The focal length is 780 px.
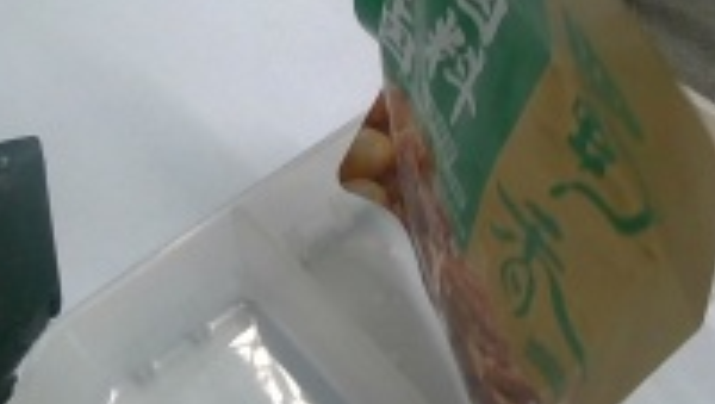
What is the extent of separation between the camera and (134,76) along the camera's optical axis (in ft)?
1.317

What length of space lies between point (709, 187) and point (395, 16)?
0.438 feet

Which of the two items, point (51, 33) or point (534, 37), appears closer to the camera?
point (534, 37)

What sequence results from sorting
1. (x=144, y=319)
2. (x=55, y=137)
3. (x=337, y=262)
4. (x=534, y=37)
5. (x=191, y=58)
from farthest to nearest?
(x=191, y=58) > (x=55, y=137) > (x=337, y=262) > (x=144, y=319) > (x=534, y=37)

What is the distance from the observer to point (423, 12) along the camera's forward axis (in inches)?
8.11

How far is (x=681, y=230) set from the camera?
123 mm

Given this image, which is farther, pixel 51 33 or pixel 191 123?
pixel 51 33

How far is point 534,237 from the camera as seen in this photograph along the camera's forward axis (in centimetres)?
17.5

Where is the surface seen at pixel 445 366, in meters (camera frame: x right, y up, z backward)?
(0.034, -0.063, -0.311)

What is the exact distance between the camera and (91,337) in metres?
0.275

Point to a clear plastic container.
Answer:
(237, 387)

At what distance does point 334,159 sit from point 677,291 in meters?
0.200

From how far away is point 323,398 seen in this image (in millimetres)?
302

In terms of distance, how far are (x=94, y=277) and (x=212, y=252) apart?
74 mm

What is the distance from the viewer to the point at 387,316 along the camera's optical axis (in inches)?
12.71

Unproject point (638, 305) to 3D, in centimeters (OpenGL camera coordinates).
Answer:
(5.1, -1.9, -14.4)

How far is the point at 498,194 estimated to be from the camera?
183 millimetres

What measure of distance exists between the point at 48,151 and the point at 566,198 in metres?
0.291
